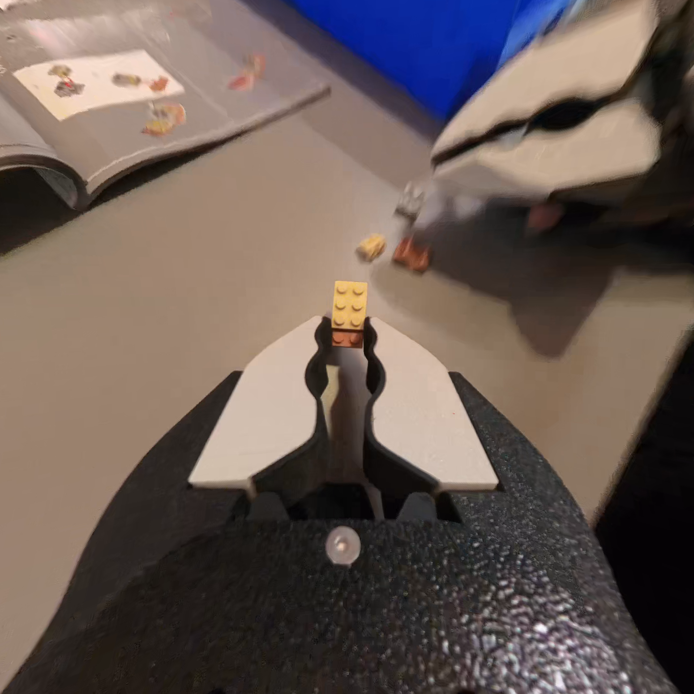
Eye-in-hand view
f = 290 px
Input: Say how much deeper point (543, 135) sits than point (479, 454).
Output: By about 6.4cm.
Input: From this vantage point, how far off is point (476, 118)?
Output: Approximately 13.7cm.
Input: What's the distance to point (137, 325) from the camera position?
Output: Its depth is about 14.5cm.
Input: the depth at point (436, 305)?
Output: Looks like 18.5cm.
Input: what is distance between point (543, 135) and point (188, 208)
Output: That's roughly 18.7cm.
Input: Point (188, 208) — depth?
Output: Close to 17.0cm.
Input: From the camera, how far is point (30, 353)?
Output: Estimated at 13.1cm.
